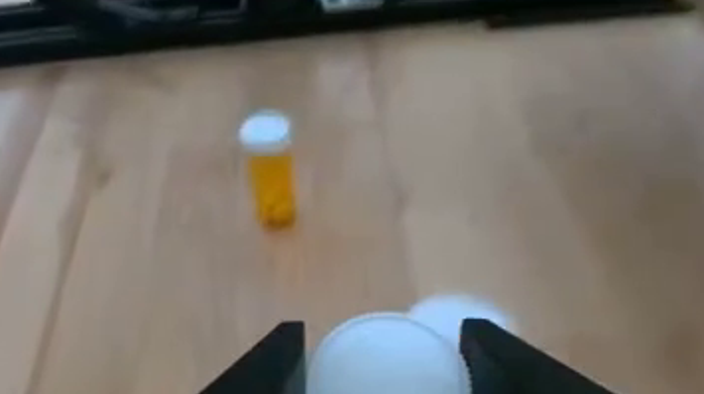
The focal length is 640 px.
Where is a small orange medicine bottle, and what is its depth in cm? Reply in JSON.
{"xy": [264, 129], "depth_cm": 33.0}
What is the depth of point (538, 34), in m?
0.49
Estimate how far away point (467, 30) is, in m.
0.51
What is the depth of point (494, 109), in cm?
43.2
